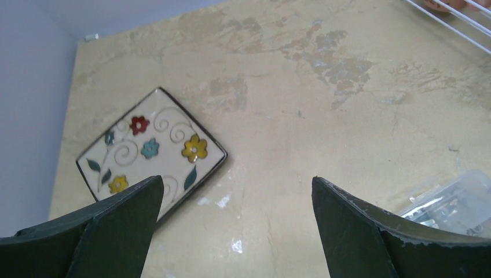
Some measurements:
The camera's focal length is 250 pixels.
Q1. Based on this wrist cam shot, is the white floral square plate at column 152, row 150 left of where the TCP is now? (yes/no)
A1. Yes.

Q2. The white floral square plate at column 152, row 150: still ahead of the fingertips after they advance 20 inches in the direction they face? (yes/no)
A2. No.

